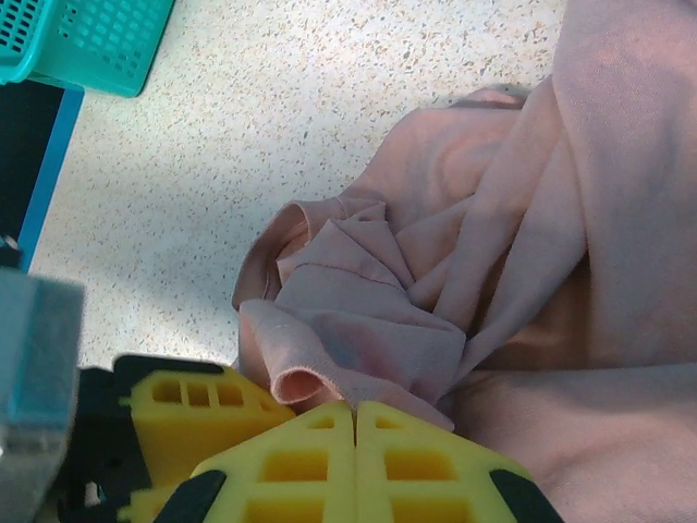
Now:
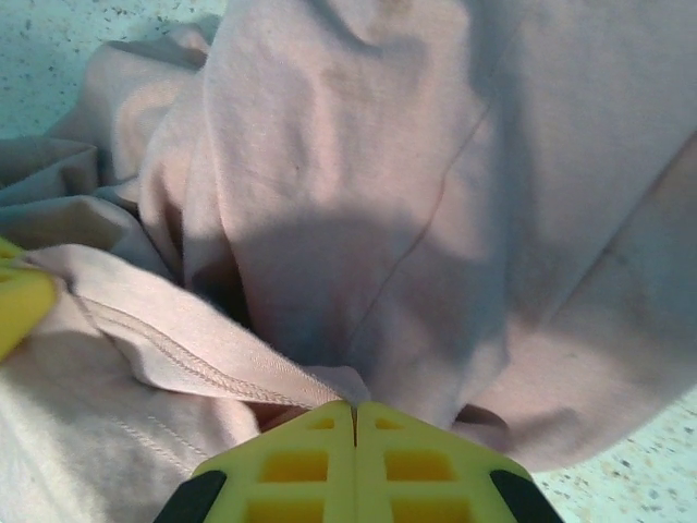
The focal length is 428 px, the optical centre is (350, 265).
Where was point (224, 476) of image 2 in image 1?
on the gripper
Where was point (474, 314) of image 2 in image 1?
out of view
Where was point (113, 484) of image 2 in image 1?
hidden
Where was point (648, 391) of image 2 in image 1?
out of view
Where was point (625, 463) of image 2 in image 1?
out of view
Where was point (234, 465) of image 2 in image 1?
on the gripper
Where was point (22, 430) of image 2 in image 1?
hidden
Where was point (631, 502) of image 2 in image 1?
out of view
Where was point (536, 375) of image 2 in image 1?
out of view
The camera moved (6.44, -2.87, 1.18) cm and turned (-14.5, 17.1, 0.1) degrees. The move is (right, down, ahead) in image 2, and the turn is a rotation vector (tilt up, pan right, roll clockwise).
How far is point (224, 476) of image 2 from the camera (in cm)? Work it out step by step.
In image 1: it moves with the camera, so can't triangulate
Estimated depth ≈ 6.2 cm
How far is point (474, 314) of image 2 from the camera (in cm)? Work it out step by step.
In image 1: out of view, so can't triangulate
Estimated depth ≈ 13.0 cm
